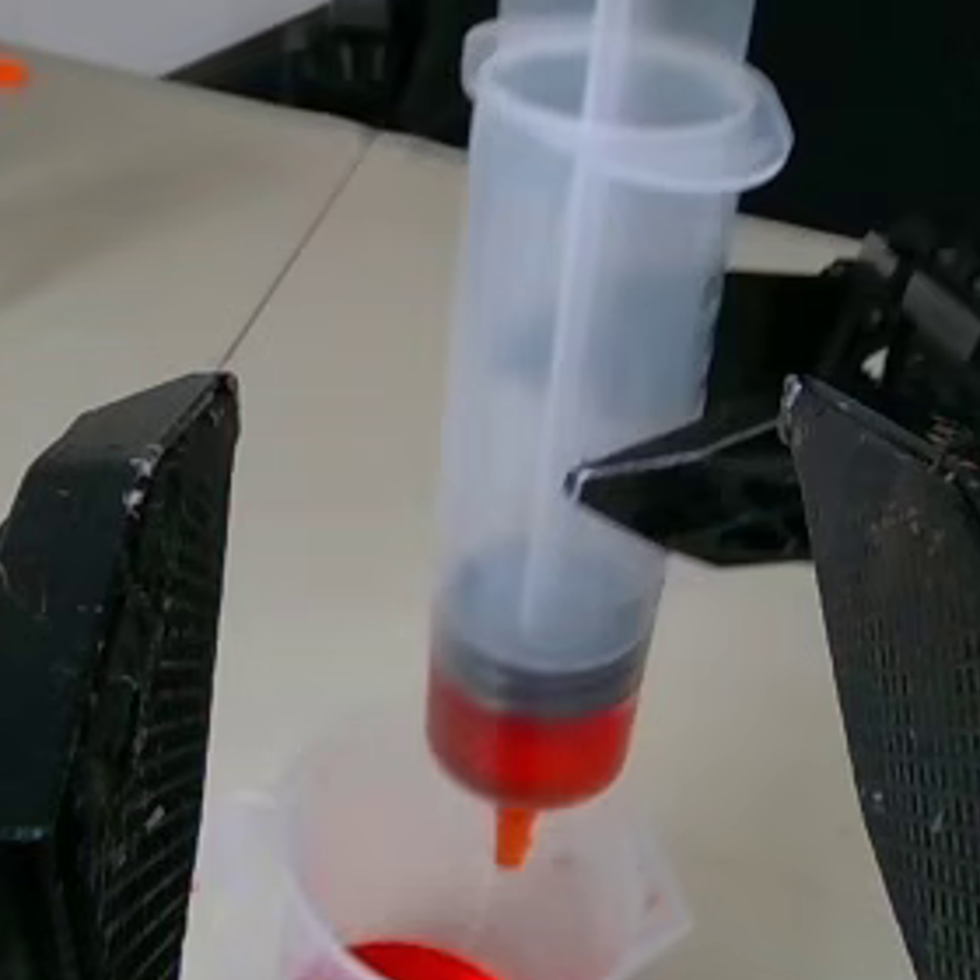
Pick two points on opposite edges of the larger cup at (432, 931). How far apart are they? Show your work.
Actual size ≈ 7.3 cm
Endpoints: (282, 927), (677, 938)
Apparent size = sqrt((677 - 282)^2 + (938 - 927)^2) = 395 px
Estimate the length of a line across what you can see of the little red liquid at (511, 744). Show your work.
Actual size ≈ 3.5 cm
Endpoints: (427, 732), (624, 760)
Apparent size = sqrt((624 - 427)^2 + (760 - 732)^2) = 199 px
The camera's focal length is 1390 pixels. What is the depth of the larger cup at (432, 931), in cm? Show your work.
Distance from the camera = focal length * actual size / apparent size = 1390 * 7.3 / 395 = 25.7 cm
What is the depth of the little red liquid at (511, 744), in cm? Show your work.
Distance from the camera = focal length * actual size / apparent size = 1390 * 3.5 / 199 = 24.4 cm
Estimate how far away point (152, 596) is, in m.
0.075
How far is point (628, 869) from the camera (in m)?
0.269
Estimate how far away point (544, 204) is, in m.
0.196
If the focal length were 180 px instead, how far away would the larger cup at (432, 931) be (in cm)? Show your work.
Distance from the camera = focal length * actual size / apparent size = 180 * 7.3 / 395 = 3.3 cm
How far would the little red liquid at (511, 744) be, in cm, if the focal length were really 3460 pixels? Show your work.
Distance from the camera = focal length * actual size / apparent size = 3460 * 3.5 / 199 = 60.9 cm
